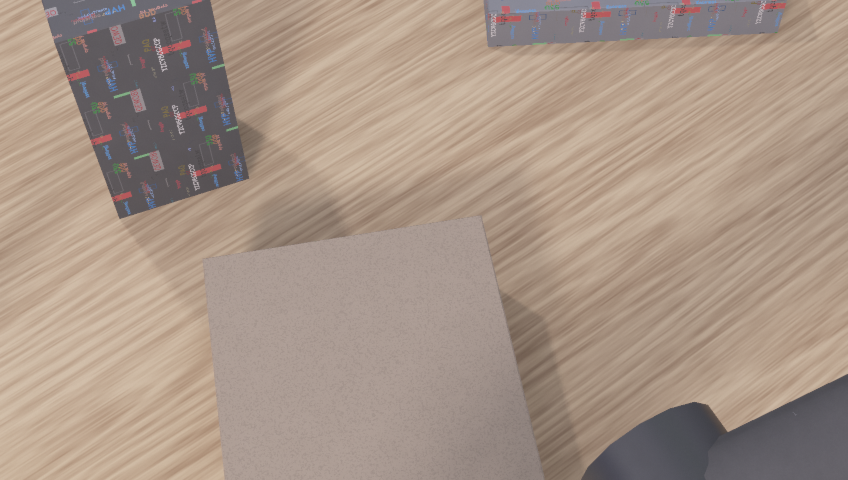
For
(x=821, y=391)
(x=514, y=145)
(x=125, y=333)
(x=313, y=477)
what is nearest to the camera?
(x=821, y=391)

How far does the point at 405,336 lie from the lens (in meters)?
0.726

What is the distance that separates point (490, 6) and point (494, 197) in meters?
0.135

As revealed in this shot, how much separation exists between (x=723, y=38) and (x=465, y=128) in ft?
0.630

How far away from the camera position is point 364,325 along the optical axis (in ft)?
2.395

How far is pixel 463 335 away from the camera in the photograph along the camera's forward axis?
725mm

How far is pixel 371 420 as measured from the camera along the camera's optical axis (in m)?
0.699

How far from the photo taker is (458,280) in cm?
74.4

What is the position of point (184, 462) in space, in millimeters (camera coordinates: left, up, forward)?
(134, -125, 761)

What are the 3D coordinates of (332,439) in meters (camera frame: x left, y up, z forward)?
(0.047, -0.102, 0.693)

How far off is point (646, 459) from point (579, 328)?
35.4cm

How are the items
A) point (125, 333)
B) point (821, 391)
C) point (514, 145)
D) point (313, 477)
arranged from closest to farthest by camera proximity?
point (821, 391) < point (313, 477) < point (125, 333) < point (514, 145)

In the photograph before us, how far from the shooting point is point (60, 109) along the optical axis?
902 millimetres

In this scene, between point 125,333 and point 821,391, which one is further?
point 125,333

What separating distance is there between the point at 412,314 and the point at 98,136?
0.214 m

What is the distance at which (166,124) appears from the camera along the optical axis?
797mm

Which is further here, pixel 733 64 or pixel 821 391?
pixel 733 64

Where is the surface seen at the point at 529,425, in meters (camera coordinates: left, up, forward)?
(-0.054, -0.095, 0.695)

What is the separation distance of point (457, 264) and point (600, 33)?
0.248 metres

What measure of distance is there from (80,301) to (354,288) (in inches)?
7.34

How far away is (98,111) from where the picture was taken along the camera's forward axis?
767 mm

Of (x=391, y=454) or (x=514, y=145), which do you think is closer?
(x=391, y=454)

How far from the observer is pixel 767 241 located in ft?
2.734
